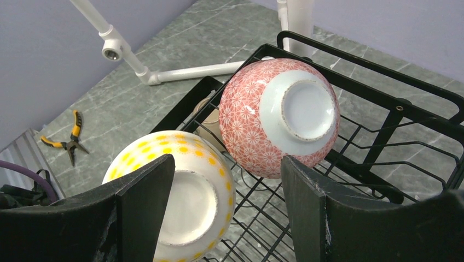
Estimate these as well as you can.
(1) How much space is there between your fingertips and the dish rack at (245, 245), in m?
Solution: 0.306 meters, roughly.
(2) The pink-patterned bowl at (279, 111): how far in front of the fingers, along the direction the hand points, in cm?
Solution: About 4.1 centimeters, forward only.
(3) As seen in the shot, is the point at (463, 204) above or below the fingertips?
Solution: The point at (463, 204) appears below the fingertips in the shot.
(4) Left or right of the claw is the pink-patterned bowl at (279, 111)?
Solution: The answer is right.
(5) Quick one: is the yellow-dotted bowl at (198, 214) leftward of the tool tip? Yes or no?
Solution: Yes.
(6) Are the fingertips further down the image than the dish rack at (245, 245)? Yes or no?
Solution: No.
